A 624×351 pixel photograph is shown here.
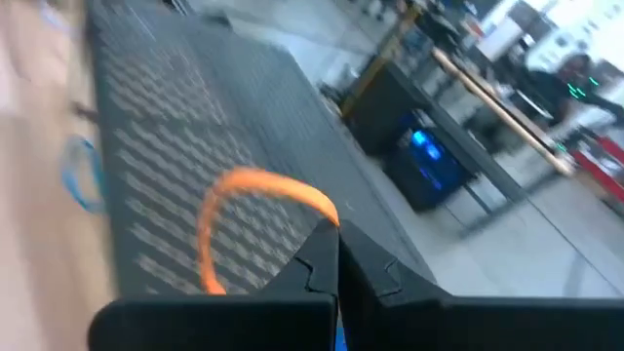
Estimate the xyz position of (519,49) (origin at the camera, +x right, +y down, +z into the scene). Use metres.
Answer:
(1.639, -1.000, 2.442)

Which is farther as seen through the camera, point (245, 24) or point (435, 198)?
point (245, 24)

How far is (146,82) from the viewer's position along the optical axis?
429mm

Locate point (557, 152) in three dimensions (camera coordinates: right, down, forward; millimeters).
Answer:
(1715, -171, 2163)

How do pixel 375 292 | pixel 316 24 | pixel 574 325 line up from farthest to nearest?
pixel 316 24 → pixel 375 292 → pixel 574 325

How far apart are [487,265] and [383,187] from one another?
100.1cm

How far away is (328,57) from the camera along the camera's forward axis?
3451 millimetres

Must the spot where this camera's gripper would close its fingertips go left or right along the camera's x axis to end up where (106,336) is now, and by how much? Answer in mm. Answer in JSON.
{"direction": "left", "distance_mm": 32}

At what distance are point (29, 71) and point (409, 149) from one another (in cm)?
226.4

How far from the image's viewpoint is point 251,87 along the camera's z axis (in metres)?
0.57

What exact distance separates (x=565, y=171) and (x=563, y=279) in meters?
1.49

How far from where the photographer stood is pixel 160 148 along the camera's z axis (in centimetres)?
36.8

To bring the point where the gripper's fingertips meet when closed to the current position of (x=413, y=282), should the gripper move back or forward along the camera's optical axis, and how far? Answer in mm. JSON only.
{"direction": "back", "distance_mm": 45}

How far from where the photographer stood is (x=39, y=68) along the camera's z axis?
0.35 meters

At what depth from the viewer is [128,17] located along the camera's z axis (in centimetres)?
50.2

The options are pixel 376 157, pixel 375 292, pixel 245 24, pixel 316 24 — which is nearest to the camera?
pixel 375 292

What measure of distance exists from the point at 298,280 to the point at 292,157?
0.44m

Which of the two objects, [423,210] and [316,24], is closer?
[423,210]

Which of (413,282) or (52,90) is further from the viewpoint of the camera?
(52,90)

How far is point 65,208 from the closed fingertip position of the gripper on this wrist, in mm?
274

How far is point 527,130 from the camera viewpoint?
2.28 metres

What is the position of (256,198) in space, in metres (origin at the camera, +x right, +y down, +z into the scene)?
(-0.066, 0.027, 0.400)

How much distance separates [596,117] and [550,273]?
1403 millimetres

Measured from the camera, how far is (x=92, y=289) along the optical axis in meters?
0.24

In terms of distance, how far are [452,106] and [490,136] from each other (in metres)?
0.40

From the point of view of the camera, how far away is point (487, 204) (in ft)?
8.81

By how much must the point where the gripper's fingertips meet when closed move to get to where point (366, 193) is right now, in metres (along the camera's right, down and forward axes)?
(0.087, 0.010, 0.436)
